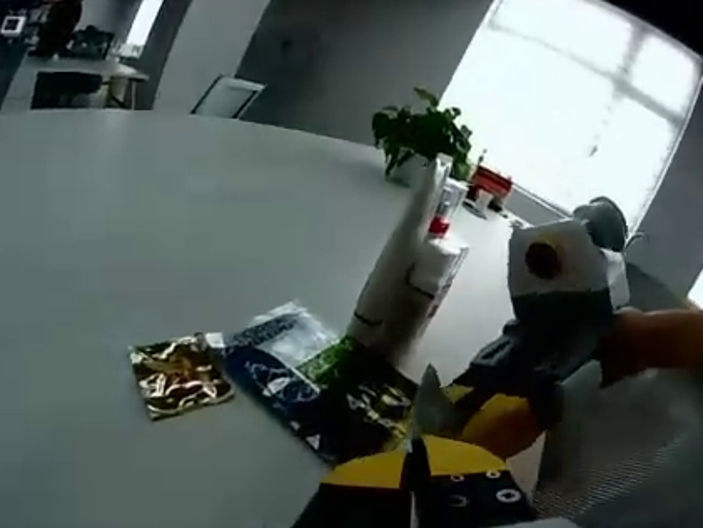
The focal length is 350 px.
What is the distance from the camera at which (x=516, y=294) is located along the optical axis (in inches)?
8.61

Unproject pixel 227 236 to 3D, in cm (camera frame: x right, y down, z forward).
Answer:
(-15.2, -3.4, 41.2)

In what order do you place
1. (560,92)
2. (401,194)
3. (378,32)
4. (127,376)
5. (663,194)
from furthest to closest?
(378,32) > (560,92) > (663,194) > (401,194) > (127,376)

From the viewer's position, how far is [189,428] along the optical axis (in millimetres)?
184

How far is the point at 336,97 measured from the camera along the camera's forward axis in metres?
2.866

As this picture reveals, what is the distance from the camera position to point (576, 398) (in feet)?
0.451

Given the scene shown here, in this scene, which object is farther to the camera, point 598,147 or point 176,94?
point 176,94

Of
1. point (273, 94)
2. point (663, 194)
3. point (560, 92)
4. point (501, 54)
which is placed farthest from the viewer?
point (273, 94)

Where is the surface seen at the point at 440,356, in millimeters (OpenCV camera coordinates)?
(91, 97, 350)

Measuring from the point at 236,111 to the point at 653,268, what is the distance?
2806 mm

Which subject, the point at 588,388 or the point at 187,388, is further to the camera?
the point at 187,388

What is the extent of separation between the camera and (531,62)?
6.910 feet

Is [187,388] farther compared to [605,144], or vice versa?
[605,144]

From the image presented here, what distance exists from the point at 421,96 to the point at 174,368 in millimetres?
1204

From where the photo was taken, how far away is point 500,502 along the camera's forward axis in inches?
2.32

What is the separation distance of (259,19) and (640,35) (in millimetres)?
3139

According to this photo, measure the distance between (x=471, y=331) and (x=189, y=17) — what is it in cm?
287.7

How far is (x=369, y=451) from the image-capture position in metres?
0.216

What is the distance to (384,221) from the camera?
708mm

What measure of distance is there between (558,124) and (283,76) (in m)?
2.515

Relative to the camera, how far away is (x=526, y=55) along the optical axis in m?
2.112

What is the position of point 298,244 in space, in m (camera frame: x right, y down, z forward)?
(-0.071, -0.025, 0.462)

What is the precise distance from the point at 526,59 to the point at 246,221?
104.89 inches
